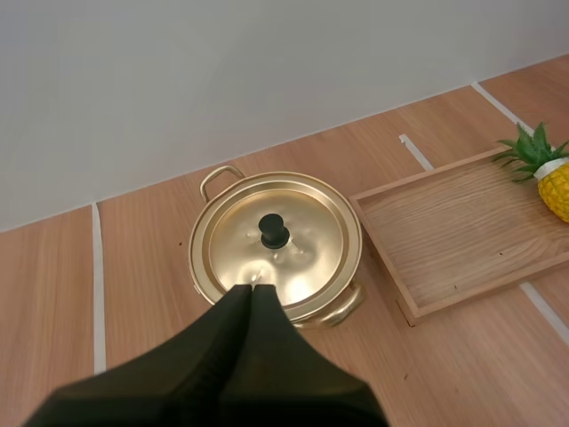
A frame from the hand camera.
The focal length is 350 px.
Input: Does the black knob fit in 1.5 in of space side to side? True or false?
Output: True
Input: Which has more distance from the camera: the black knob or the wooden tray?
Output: The wooden tray, by depth.
